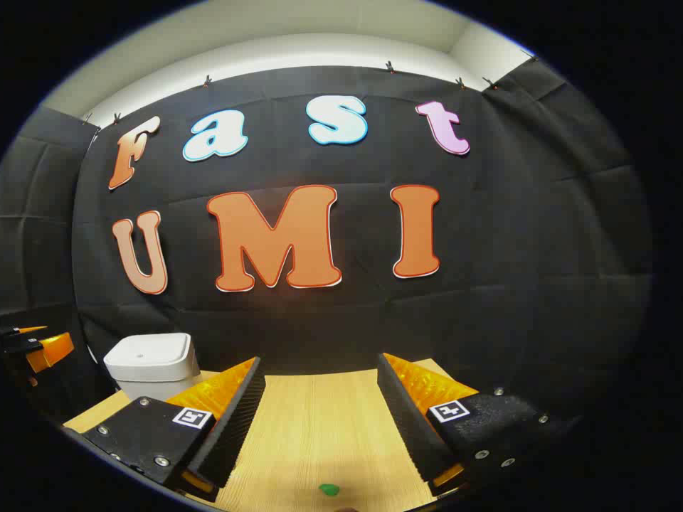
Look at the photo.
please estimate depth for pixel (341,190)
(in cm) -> 60.2 cm.
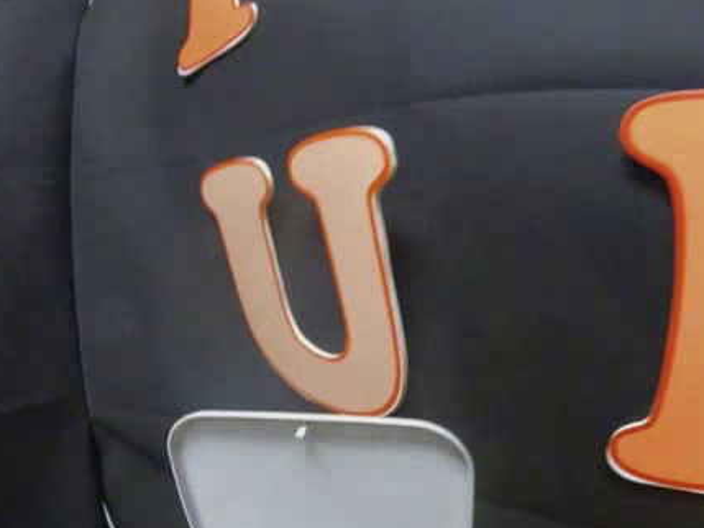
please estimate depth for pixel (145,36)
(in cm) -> 62.4 cm.
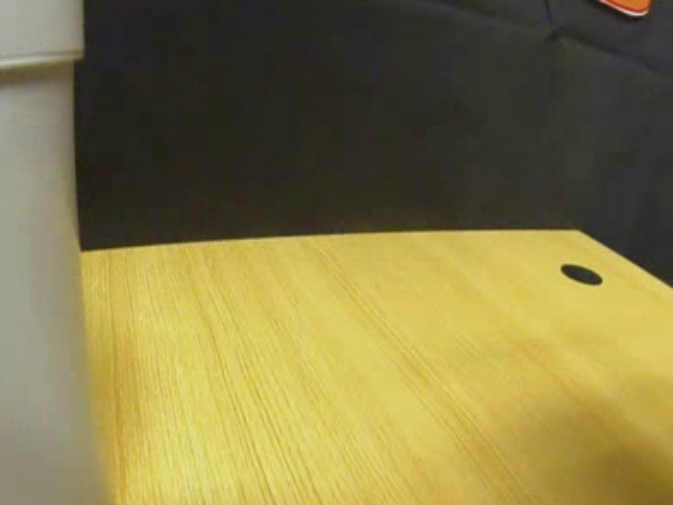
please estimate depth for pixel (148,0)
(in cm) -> 41.0 cm.
